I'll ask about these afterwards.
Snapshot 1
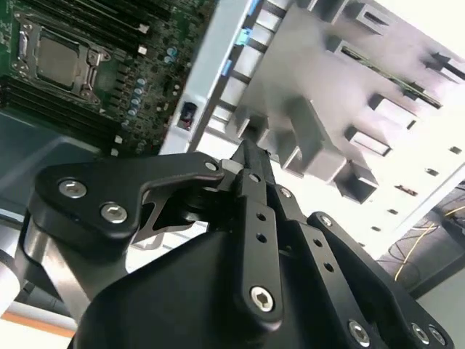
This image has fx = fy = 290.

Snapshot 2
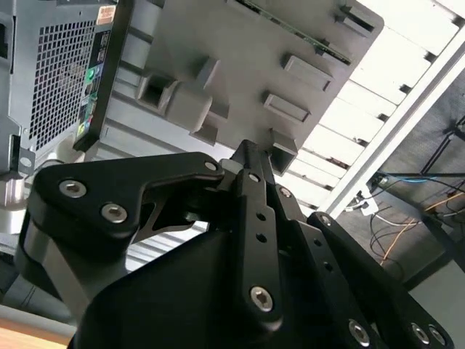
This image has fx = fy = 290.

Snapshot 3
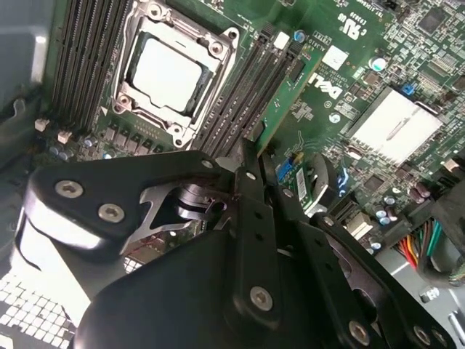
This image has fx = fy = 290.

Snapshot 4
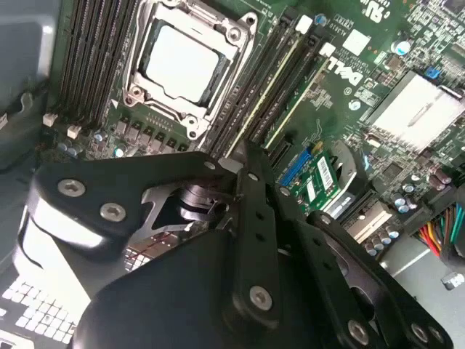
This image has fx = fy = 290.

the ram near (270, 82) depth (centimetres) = 20.3
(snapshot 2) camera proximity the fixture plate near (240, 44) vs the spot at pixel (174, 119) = spot at pixel (174, 119)
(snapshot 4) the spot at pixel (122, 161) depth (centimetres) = 9.4
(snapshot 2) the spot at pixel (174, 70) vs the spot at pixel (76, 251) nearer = spot at pixel (76, 251)
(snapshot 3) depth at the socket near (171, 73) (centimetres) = 20.6
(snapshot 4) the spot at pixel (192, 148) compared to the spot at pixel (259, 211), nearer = spot at pixel (259, 211)
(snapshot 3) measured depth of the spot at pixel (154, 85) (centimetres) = 21.2
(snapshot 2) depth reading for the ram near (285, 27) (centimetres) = 30.4
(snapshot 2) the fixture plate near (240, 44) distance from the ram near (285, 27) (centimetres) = 5.1
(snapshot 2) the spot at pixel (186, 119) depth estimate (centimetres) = 21.7
